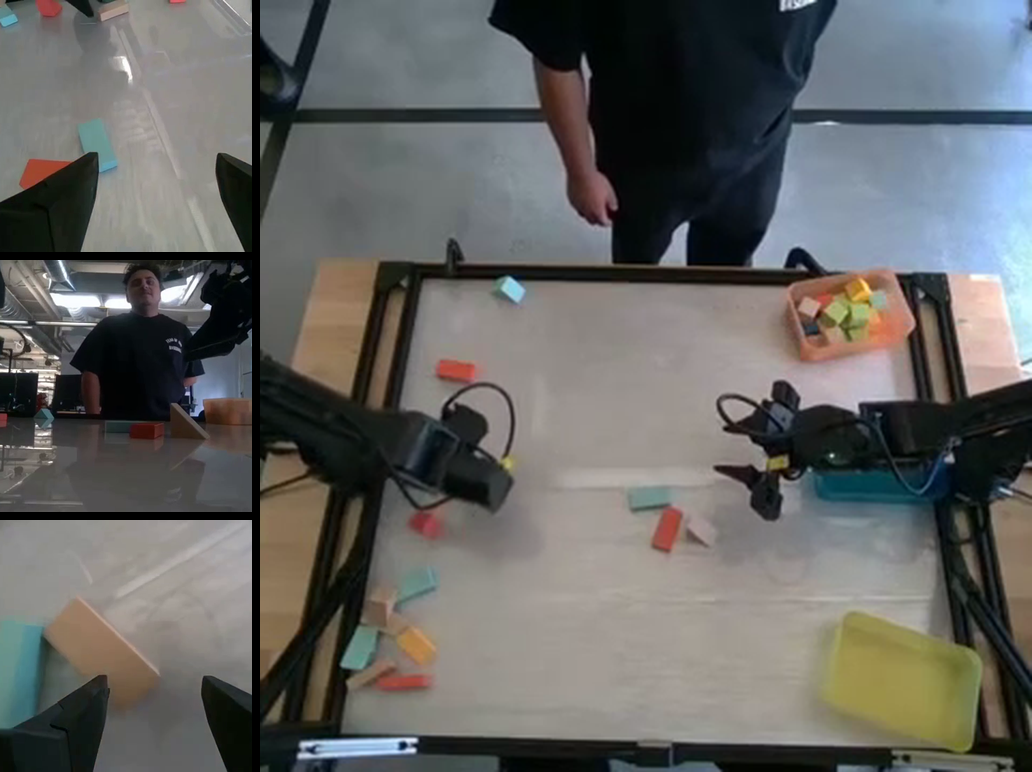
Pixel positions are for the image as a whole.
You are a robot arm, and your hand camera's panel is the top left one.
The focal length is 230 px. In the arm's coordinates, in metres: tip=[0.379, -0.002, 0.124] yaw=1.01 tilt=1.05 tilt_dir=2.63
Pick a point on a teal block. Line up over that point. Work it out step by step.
Teal block: pixel (98, 144)
Going straight down, the gripper lands at: (156, 233)
Offset right in the picture ≈ -0.060 m
Offset up in the picture ≈ 0.088 m
Picture right, in the arm's axes = (cos(yaw), sin(yaw)) = (cos(1.01), sin(1.01)) = (0.532, 0.847)
Picture up, in the arm's axes = (-sin(yaw), cos(yaw)) = (-0.847, 0.532)
Move = offset right · picture right + offset up · picture up = -0.060 · (0.532, 0.847) + 0.088 · (-0.847, 0.532) = (-0.106, -0.004) m
Goal = tip + move = (0.379, -0.002) + (-0.106, -0.004) = (0.273, -0.006) m
Distance to move = √((-0.106)² + (-0.004)²) = 0.106 m
Lined up to begin with (within 0.02 m)? 0.106 ≥ 0.02, so no
